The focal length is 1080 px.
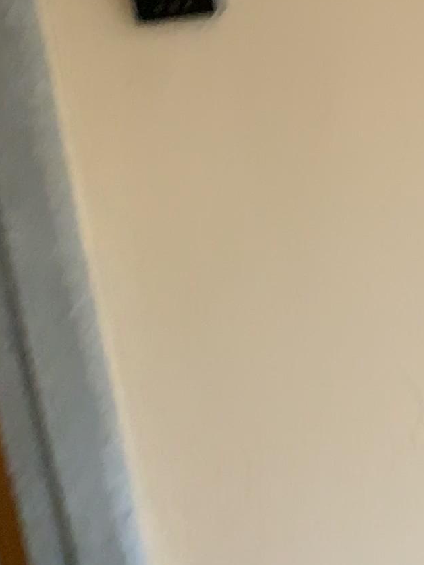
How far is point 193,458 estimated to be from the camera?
3.95 ft

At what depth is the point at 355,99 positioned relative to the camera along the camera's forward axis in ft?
3.28

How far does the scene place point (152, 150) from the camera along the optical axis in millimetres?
1083

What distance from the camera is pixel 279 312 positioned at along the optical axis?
1107 millimetres

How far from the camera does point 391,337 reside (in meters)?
1.08

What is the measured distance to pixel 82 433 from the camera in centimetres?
120

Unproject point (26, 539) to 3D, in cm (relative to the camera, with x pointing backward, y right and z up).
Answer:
(-126, -21, -29)

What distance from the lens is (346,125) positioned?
1.01 m

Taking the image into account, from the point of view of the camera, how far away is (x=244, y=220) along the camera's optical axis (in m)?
1.08

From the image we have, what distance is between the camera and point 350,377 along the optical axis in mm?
1112
